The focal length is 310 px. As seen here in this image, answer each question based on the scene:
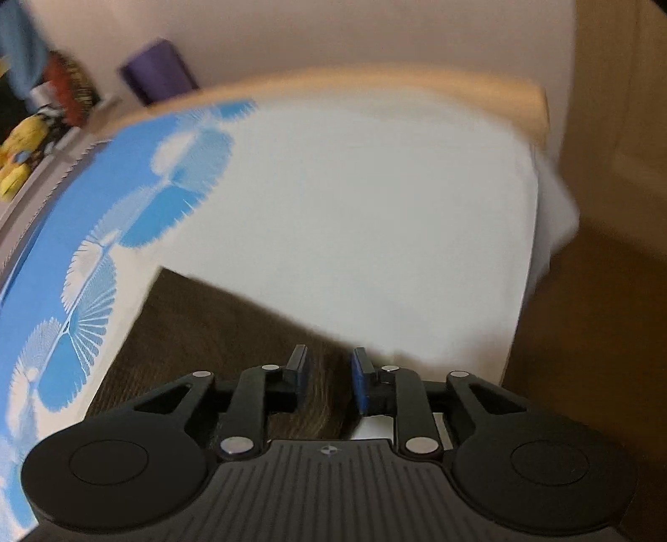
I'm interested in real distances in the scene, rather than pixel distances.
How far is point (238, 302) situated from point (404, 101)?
1.055 ft

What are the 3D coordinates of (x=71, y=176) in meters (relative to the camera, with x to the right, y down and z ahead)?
(-0.982, -0.367, 0.836)

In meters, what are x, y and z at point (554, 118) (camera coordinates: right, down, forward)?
(0.583, -0.409, 0.606)

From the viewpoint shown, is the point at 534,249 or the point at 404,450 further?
the point at 534,249

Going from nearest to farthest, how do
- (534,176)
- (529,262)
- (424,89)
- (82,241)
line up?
(529,262)
(534,176)
(424,89)
(82,241)

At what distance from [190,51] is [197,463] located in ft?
4.238

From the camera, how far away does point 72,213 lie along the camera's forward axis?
0.595m

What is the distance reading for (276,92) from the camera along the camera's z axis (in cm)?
47.8

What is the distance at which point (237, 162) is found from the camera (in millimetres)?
411

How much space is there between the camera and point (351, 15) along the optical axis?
0.622 m

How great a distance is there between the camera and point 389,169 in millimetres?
311

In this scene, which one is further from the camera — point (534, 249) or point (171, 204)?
point (171, 204)

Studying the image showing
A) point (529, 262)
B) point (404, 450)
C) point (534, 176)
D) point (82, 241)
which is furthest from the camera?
point (82, 241)

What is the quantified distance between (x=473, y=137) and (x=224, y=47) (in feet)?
3.178

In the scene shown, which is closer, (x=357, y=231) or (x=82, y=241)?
(x=357, y=231)

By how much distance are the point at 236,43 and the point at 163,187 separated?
0.710 meters

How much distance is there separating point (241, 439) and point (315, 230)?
0.820ft

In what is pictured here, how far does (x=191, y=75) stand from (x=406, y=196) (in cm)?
116.8

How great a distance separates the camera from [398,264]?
25.0 cm

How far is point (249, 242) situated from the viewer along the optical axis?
316 millimetres

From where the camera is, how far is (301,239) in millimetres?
296

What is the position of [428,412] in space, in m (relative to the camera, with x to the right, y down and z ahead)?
(0.023, 0.034, 0.069)

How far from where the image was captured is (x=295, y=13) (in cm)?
66.1
